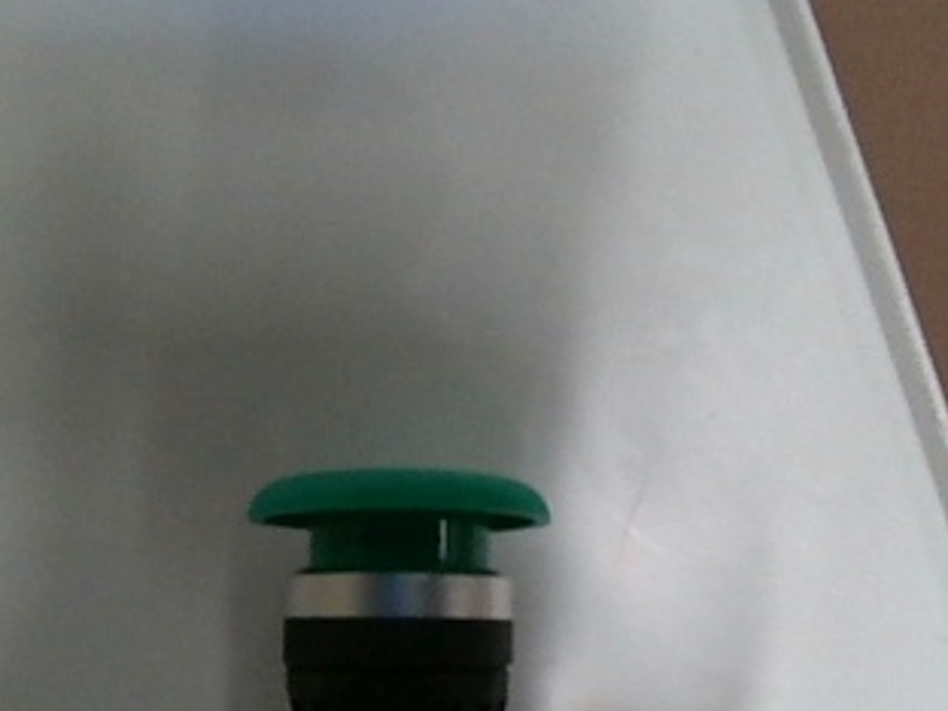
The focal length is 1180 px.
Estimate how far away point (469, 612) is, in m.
0.144
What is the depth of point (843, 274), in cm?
20.8
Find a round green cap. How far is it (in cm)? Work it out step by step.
Location: (366, 518)
Edges: (250, 517), (542, 522)
Size in pixels = sqrt((542 - 250)**2 + (522 - 517)**2) = 292 px
True size ~ 3.8 cm
Depth = focal length * true size / size in pixels = 1180 * 3.8 / 292 = 15.4 cm
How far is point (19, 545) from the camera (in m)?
0.196
